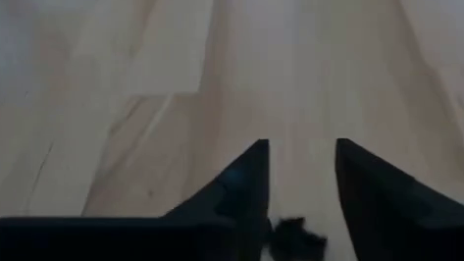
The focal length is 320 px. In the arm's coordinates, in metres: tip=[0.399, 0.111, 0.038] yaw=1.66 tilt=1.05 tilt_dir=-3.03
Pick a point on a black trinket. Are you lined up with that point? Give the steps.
Black trinket: at (295, 240)
Where the gripper would land, going straight down: (298, 200)
Error right in the image ≈ -0.003 m
Error up in the image ≈ -0.017 m
Image right, in the arm's axes = (cos(yaw), sin(yaw)) = (cos(1.66), sin(1.66)) = (-0.089, 0.996)
Image up, in the arm's axes = (-sin(yaw), cos(yaw)) = (-0.996, -0.089)
Move = error right × image right + error up × image up = -0.003 × (-0.089, 0.996) + (-0.017) × (-0.996, -0.089) = (0.017, -0.001) m
New position = tip + move = (0.399, 0.111) + (0.017, -0.001) = (0.416, 0.110) m
Distance to move = √(0.017² + (-0.001)²) = 0.017 m
Lined up (within 0.02 m)? 0.017 < 0.02, so yes
